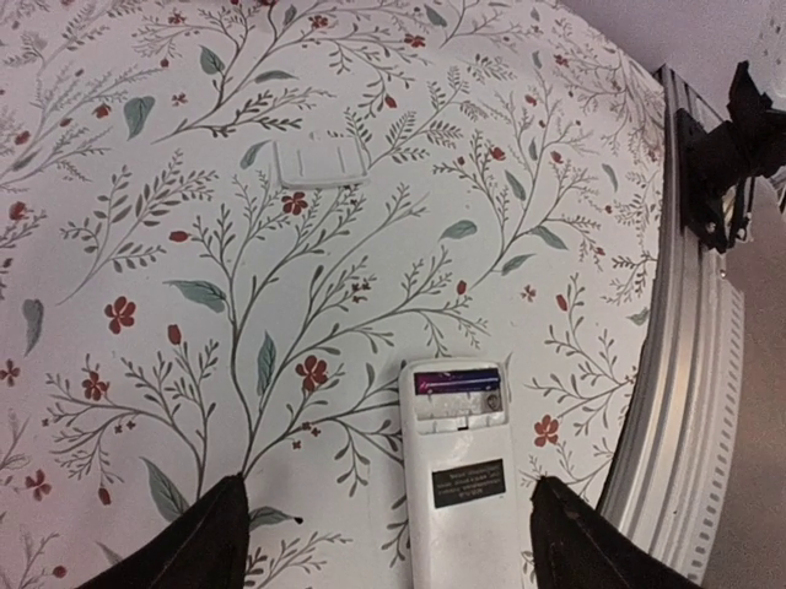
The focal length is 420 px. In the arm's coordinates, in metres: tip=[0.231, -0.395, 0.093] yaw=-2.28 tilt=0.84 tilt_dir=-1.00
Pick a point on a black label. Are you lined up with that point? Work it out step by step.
Black label: pixel (475, 481)
Spot straight below the gripper: (329, 469)
Error right in the picture: about 0.063 m
Error up in the picture: about -0.006 m
Picture right, in the arm's axes = (cos(yaw), sin(yaw)) = (cos(-2.28), sin(-2.28)) = (-0.651, -0.759)
Picture up, in the arm's axes = (-sin(yaw), cos(yaw)) = (0.759, -0.651)
Move = error right * picture right + error up * picture up = 0.063 * (-0.651, -0.759) + (-0.006) * (0.759, -0.651) = (-0.046, -0.044) m
Goal = tip + move = (0.231, -0.395) + (-0.046, -0.044) = (0.185, -0.439) m
Length of the move = sqrt((-0.046)^2 + (-0.044)^2) = 0.064 m
Lined up (within 0.02 m)? 0.064 >= 0.02, so no
